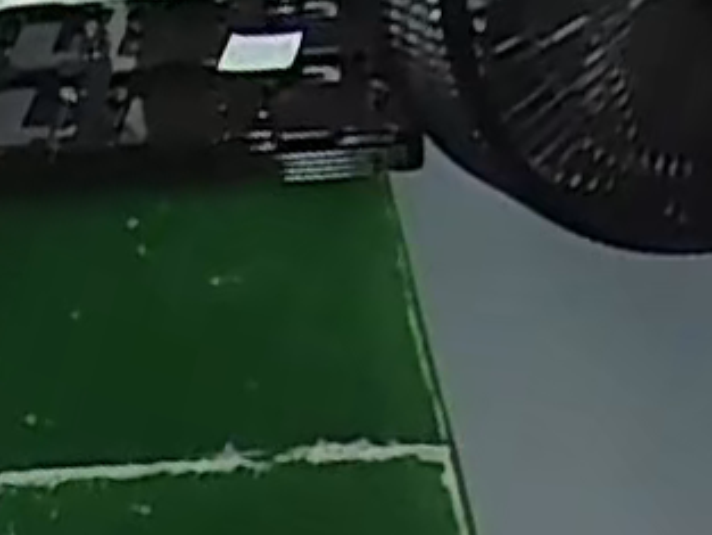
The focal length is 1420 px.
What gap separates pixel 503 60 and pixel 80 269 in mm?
297

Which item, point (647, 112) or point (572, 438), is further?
point (572, 438)

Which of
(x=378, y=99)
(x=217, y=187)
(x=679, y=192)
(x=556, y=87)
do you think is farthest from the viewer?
(x=378, y=99)

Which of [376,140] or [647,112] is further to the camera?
[376,140]

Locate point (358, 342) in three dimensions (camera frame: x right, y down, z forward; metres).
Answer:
(0.001, 0.039, 0.752)

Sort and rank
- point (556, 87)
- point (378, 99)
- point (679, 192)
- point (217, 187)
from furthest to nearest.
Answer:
point (378, 99) > point (217, 187) > point (679, 192) > point (556, 87)

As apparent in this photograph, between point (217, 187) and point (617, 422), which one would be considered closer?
point (217, 187)

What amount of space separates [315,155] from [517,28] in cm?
28.9

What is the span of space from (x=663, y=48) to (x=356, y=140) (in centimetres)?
27.4

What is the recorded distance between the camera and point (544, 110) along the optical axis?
0.62 metres

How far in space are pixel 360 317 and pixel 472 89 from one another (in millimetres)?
227

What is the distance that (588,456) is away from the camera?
3.389ft

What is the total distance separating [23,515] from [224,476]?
0.09 meters

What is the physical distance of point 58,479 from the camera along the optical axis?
24.40 inches

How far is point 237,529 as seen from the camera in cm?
61.3

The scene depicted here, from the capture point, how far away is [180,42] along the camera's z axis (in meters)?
1.03

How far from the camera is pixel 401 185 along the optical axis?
87.0 cm

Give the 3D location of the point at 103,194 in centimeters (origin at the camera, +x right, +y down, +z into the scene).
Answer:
(-15.3, -4.5, 85.6)

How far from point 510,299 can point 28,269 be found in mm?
305

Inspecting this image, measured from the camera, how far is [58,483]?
61.8cm

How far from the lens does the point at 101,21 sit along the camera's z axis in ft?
3.51

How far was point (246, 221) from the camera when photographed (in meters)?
0.81

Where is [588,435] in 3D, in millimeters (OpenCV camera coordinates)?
(158, 117, 1017)
